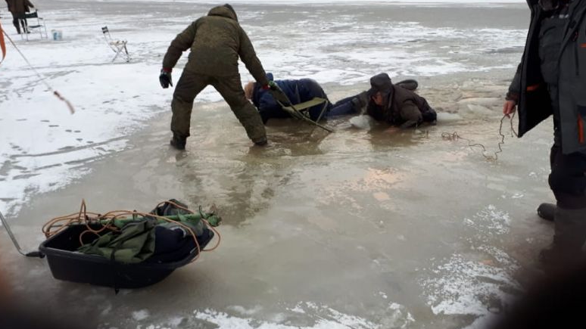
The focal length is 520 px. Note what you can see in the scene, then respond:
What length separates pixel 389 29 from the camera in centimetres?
1417

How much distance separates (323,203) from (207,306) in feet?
4.73

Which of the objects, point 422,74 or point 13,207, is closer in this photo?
point 13,207

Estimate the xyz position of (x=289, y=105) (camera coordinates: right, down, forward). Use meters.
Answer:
(-0.03, -0.65, 5.77)

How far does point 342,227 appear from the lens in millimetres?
3453

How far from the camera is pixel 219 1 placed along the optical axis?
31.7m

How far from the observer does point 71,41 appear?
1415 centimetres

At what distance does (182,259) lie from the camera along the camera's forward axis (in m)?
2.69

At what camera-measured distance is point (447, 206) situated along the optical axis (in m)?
3.67

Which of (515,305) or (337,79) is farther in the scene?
(337,79)

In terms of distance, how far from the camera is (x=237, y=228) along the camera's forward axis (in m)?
3.54

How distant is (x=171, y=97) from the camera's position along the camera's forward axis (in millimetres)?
7519

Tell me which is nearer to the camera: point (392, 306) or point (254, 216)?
point (392, 306)

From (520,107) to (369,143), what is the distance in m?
2.40

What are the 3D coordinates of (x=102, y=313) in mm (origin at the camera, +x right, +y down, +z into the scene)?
(-963, 757, 2663)

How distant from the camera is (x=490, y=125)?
562cm

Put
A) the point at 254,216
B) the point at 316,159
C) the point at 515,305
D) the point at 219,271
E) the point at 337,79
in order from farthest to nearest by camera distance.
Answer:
1. the point at 337,79
2. the point at 316,159
3. the point at 254,216
4. the point at 219,271
5. the point at 515,305

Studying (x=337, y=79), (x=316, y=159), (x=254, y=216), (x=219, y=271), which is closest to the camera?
(x=219, y=271)

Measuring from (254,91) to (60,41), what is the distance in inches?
383

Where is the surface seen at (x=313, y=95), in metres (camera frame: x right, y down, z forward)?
(0.25, -0.83, 6.28)

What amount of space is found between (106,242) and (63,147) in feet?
10.1

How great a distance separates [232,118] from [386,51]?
16.8ft

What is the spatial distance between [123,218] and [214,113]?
3.68 meters
